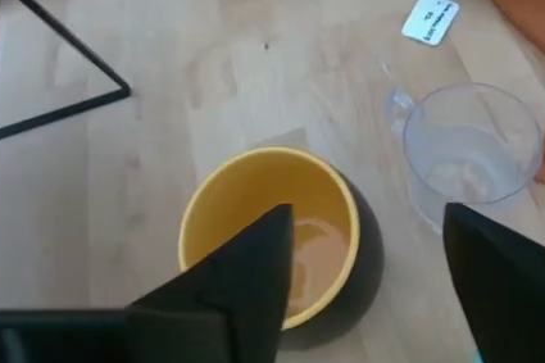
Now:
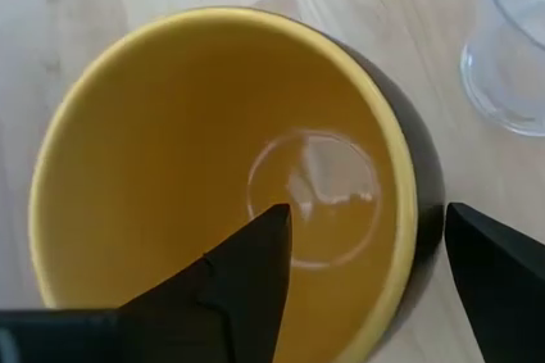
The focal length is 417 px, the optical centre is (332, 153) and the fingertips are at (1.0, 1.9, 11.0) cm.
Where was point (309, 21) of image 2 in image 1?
[316, 151]
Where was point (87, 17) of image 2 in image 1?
[162, 131]
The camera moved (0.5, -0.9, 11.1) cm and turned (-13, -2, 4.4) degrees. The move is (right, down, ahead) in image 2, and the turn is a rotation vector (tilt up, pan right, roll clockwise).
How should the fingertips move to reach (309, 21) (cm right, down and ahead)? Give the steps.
Same point in image 1: (316, 151)
Lens distortion: small
Corrected for the turn = (316, 151) rotated by (13, 2, -4.4) degrees = (327, 55)
Parallax in y = 55 - 21 = 34 px
Pixels from centre = 55 - 153 = -98 px
Depth = (focal length × move down - pixels from centre × move ahead) / parallax = (417 × (-0.9) - (-98) × 11.1) / 34 = (-375.3 - (-1087.8)) / 34 = 712.5 / 34 = 21.0 cm
Right of the camera = (x - centre x) × depth / focal length = (309 - 332) × 21.0 / 417 = -1.2 cm
Down from the camera = (y - centre y) × depth / focal length = (21 - 153) × 21.0 / 417 = -6.6 cm
Offset = (right, down, depth) - fingertips = (-1.2, -6.6, 21.0) - (1.0, 1.9, 11.0) = (-2.2, -8.5, 10.0) cm
Is that point where the fingertips would close? no
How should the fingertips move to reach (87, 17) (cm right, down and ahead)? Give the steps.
Same point in image 1: (162, 131)
Lens distortion: small
Corrected for the turn = (162, 131) rotated by (13, 2, -4.4) degrees = (168, 47)
Parallax in x = 168 - 87 = 81 px
Pixels from centre = 168 - 332 = -164 px
Depth = (focal length × move right - pixels from centre × move ahead) / parallax = (417 × 0.5 - (-164) × 11.1) / 81 = (208.5 - (-1820.4)) / 81 = 2028.9 / 81 = 25.0 cm
Right of the camera ≈ -14.9 cm
Down from the camera ≈ -8.3 cm
Offset = (right, down, depth) - fingertips = (-14.9, -8.3, 25.0) - (1.0, 1.9, 11.0) = (-15.9, -10.2, 14.0) cm
Is that point where the fingertips would close? no
